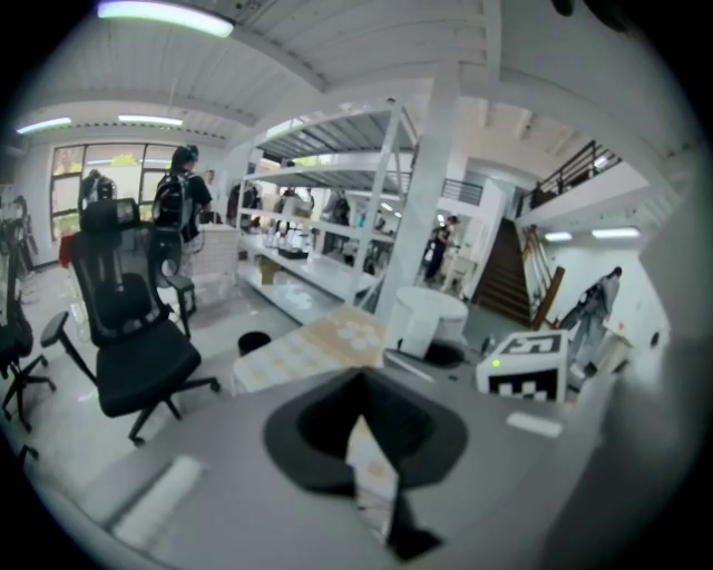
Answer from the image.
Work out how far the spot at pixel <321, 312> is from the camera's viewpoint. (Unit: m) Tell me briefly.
From where the picture was taken, the spot at pixel <321, 312> is about 1.647 m away.
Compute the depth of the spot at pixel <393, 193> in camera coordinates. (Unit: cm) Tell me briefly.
Looking through the camera, the spot at pixel <393, 193> is about 135.7 cm away.
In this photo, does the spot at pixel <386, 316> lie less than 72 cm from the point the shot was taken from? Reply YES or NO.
NO
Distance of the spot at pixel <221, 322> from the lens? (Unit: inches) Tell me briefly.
Measured from the camera, the spot at pixel <221, 322> is 51.1 in away.
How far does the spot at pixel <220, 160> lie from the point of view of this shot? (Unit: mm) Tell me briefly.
In this image, the depth of the spot at pixel <220, 160> is roughly 2782 mm.
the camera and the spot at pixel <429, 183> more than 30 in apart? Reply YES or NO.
YES
